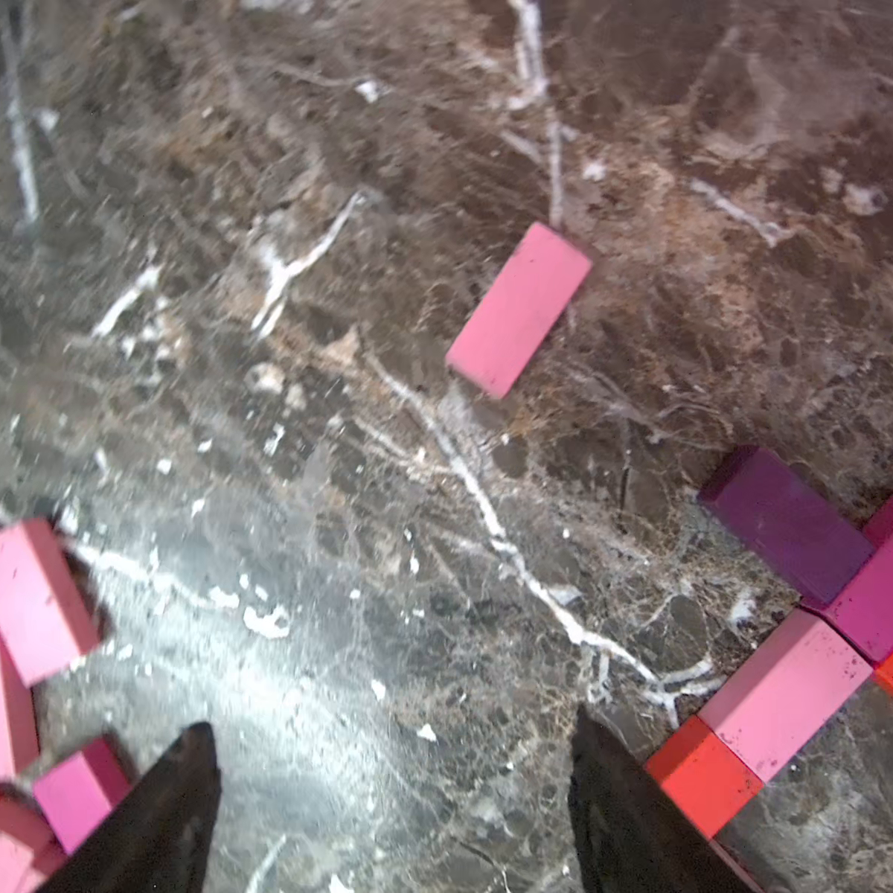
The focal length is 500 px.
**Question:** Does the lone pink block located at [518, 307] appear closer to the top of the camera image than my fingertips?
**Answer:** Yes.

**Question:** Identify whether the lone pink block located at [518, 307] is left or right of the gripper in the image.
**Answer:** Right, no doubt.

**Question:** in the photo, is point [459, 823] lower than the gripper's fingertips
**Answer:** Yes.

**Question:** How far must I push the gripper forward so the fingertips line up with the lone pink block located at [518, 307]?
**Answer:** 14.3 cm ahead.

